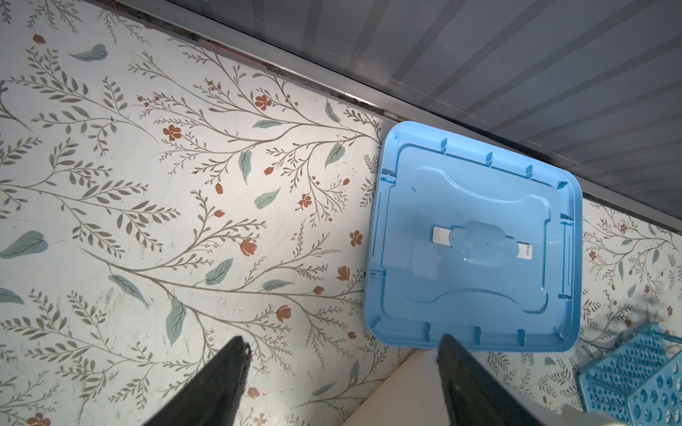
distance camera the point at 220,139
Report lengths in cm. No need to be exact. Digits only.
25
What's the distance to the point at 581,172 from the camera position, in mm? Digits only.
414
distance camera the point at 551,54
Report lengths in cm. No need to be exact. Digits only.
23
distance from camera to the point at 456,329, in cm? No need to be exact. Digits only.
30
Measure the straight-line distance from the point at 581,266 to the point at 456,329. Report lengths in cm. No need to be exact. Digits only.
22
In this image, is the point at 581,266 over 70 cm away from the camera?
nope
